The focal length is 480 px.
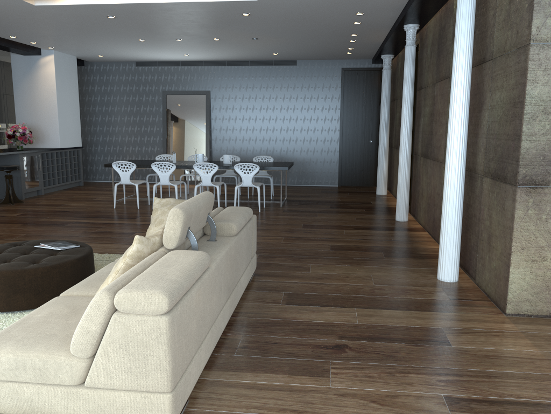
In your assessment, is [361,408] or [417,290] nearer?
[361,408]

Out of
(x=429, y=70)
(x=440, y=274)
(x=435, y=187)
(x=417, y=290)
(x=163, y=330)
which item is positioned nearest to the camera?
(x=163, y=330)

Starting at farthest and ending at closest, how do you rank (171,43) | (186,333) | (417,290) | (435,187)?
(171,43)
(435,187)
(417,290)
(186,333)

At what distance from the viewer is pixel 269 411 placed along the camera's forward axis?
95.1 inches

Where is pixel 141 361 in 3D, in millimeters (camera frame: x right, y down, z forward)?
(-607, 697, 2158)

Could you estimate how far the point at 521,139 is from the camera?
11.3ft

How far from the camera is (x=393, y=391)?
8.54 feet

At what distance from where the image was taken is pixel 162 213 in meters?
4.41

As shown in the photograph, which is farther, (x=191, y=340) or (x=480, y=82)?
(x=480, y=82)

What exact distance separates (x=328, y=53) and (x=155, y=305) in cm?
919

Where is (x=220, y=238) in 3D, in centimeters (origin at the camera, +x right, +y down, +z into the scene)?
(-41, 24, 359)

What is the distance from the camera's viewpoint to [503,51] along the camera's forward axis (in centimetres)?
384

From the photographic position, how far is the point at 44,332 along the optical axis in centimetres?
241

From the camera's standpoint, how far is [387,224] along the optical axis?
7121 millimetres

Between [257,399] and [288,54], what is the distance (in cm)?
912

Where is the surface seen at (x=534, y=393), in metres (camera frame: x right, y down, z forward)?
(1.41, 1.01, 2.60)

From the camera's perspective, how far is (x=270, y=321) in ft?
11.6

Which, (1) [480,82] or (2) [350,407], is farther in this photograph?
(1) [480,82]

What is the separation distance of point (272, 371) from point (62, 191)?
9036 millimetres

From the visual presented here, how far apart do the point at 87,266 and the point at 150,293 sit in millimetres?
2156

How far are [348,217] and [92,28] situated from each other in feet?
17.0

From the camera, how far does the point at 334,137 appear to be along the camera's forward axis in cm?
1154

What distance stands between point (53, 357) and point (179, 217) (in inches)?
39.6
